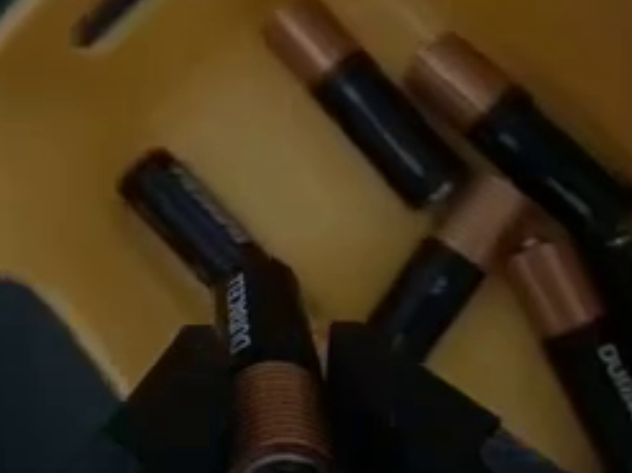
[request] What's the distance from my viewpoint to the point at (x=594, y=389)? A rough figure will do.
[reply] That's 16 cm.
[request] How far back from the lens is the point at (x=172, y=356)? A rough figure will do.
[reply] That's 9 cm.
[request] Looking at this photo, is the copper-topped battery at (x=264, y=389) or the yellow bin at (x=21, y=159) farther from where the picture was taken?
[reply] The yellow bin sits farther back.
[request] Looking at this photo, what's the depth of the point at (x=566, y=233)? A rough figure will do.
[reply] It's 17 cm away.
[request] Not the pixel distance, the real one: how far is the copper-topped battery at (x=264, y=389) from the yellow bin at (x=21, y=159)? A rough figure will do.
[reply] Somewhere around 7 cm.
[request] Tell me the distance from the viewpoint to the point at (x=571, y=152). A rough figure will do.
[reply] Depth: 17 cm.
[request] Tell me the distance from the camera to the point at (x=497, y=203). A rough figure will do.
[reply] It's 17 cm away.
